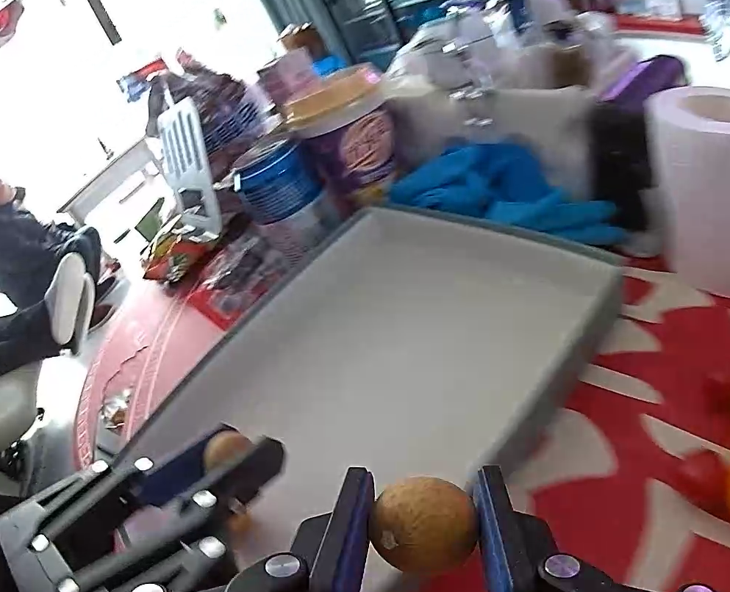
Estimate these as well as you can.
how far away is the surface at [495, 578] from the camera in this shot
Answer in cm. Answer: 7.2 cm.
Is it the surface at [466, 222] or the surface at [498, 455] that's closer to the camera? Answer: The surface at [498, 455].
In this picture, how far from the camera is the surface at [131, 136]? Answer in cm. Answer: 248.3 cm.
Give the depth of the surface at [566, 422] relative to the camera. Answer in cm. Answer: 19.2 cm.
